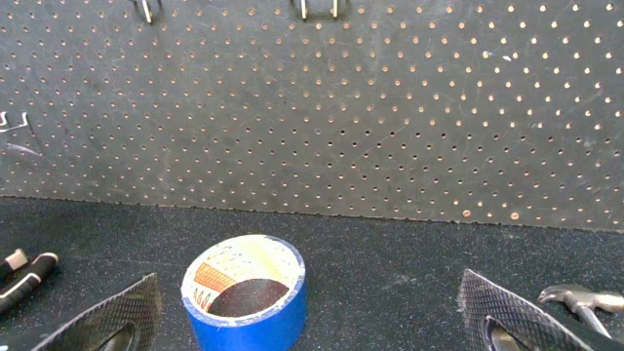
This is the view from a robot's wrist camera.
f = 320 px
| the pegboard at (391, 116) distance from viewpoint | 31.9 centimeters. |
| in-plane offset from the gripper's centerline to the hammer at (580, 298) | 21.9 centimeters to the right, 13.6 centimeters down. |
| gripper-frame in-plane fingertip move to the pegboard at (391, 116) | 7.6 centimeters to the right, 2.3 centimeters down. |
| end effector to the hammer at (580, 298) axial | 11.3 centimeters. |
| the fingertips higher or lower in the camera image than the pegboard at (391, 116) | Lower. |
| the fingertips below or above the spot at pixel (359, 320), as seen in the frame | Above. |
